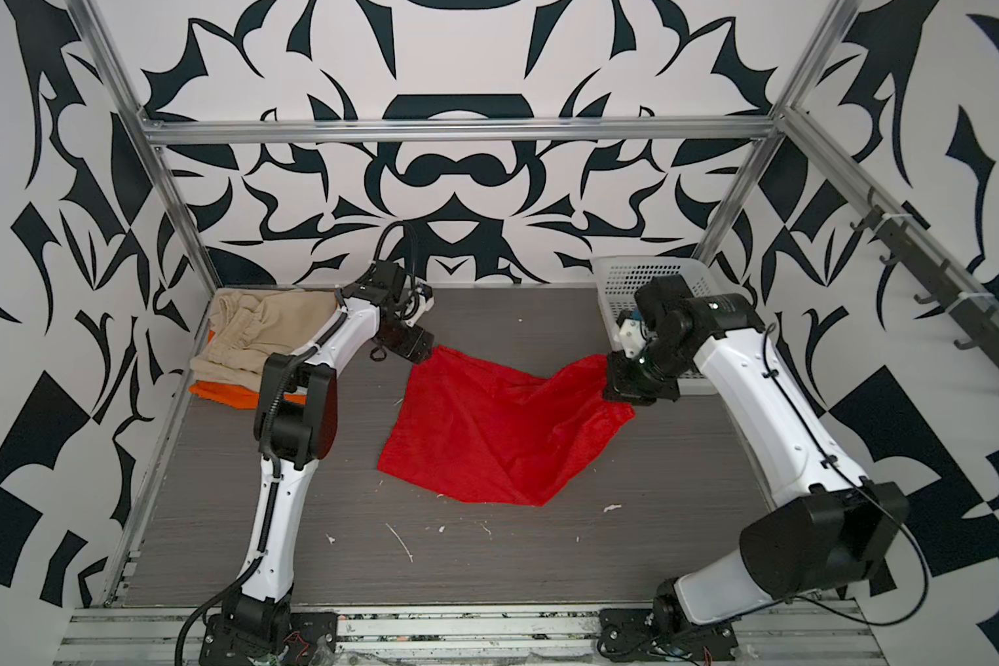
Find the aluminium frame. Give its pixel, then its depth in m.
(952, 279), 0.618 m
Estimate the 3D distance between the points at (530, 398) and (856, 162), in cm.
64.5
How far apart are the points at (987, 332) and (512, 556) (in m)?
0.681
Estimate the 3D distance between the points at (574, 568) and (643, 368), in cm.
37.8
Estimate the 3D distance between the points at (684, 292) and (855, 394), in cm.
40.6
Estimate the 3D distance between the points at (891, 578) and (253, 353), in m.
1.130
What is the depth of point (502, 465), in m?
0.911
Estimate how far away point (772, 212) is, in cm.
98.2
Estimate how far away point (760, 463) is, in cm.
49.6
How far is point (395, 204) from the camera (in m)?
1.116
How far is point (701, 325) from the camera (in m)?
0.544
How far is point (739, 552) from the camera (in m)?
0.506
